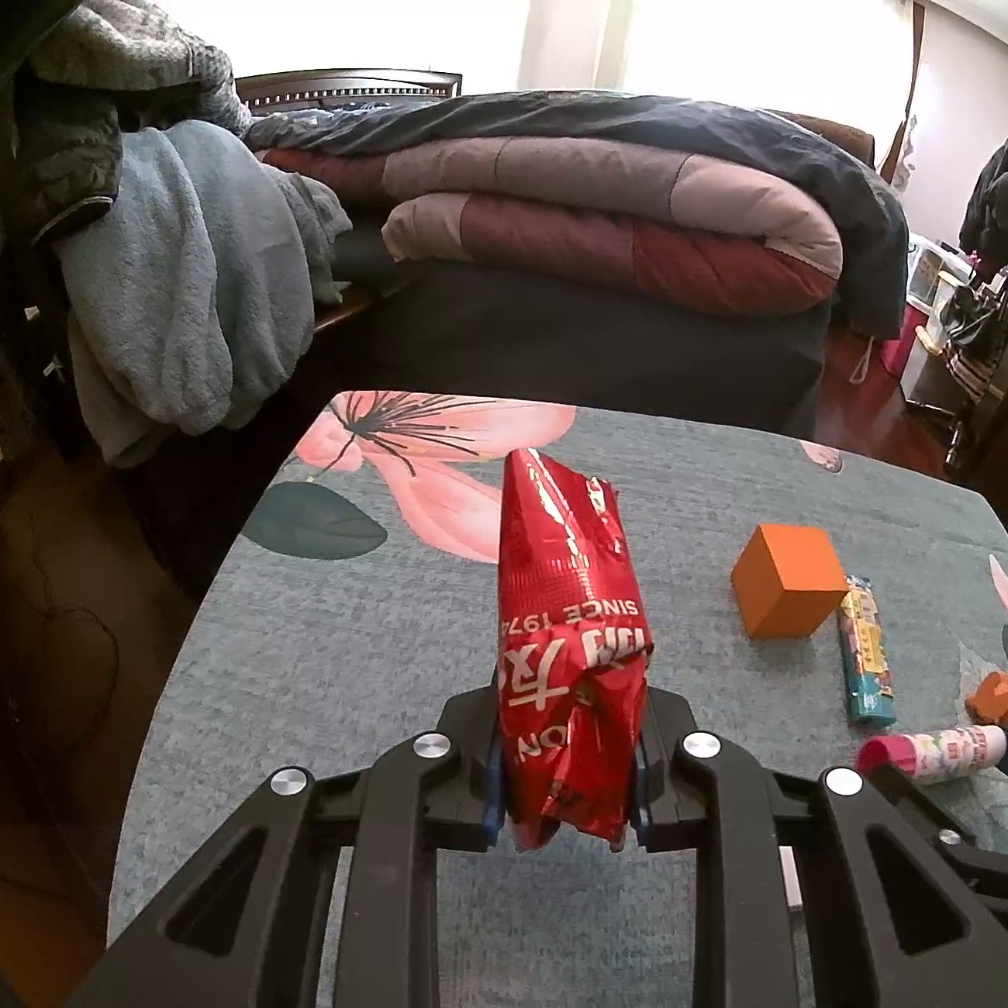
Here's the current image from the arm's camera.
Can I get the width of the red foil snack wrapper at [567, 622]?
1.0 inches
